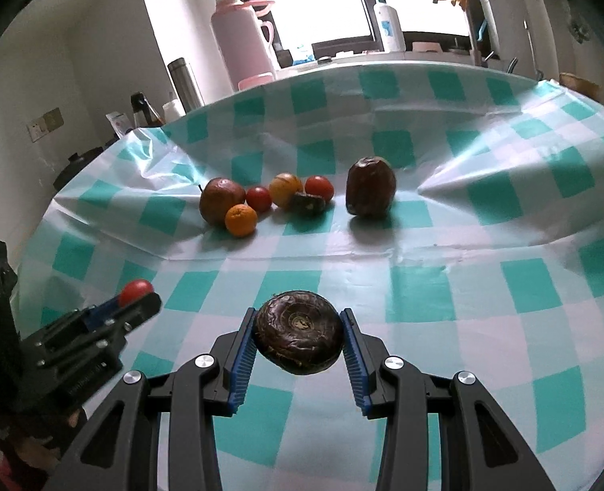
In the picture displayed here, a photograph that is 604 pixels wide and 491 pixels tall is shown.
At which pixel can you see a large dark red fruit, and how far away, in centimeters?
[371, 186], 23.4 centimeters

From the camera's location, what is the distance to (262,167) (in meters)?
0.368

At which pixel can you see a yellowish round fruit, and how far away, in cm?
(285, 188), 30.3 cm

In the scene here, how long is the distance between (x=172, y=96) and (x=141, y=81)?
164mm

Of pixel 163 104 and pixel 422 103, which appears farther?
pixel 163 104

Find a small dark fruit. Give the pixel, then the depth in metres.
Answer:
[309,202], 0.281 metres

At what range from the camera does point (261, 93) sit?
1.203 ft

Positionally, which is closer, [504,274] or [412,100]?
[504,274]

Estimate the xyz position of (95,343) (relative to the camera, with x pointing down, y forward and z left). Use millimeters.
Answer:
(53, 93, 115)

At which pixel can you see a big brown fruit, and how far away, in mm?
(221, 199), 300 mm

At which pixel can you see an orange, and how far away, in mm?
[240,220], 288 mm

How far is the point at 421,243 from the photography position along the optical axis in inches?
8.58

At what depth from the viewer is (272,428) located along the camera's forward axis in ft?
0.413

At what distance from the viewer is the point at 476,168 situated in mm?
233

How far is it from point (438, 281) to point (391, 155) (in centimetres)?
19.8

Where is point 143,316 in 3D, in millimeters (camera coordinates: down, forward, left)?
(50, 145, 114)

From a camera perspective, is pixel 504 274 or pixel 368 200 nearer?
pixel 504 274

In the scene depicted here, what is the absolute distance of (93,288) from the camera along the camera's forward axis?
25.0cm

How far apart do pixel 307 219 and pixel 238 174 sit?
15.9 cm

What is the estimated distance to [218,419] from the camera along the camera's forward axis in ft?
0.444

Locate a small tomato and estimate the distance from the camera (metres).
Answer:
[259, 198], 0.325 metres

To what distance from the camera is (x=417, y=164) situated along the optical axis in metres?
0.295

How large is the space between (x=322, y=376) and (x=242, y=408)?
0.200 feet
